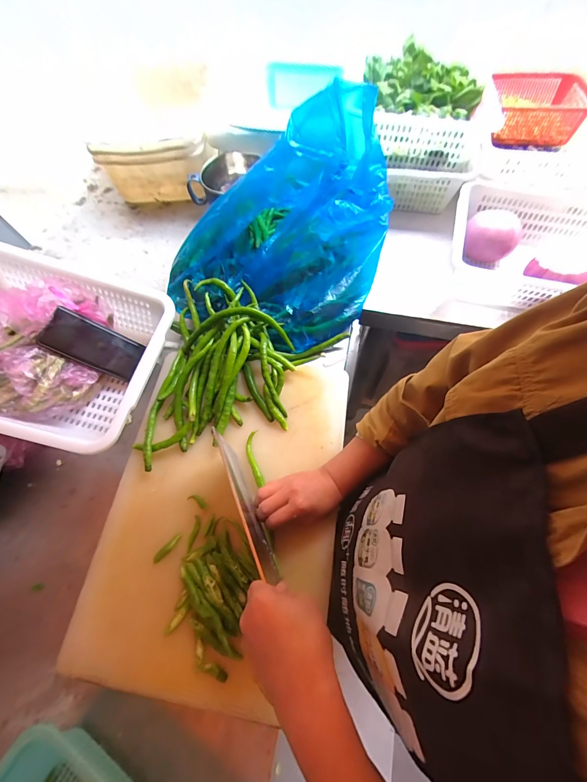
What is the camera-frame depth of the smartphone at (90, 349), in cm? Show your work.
Edge pixels: (45, 325), (137, 366)
True span parallel to the image plane: about 17.4 cm
Span in pixels = sqrt((137 - 45)^2 + (366 - 325)^2) = 101 px
Focal length: about 320 px
Distance = focal length * true span / span in pixels = 320 * 17.4 / 101 = 55.1 cm
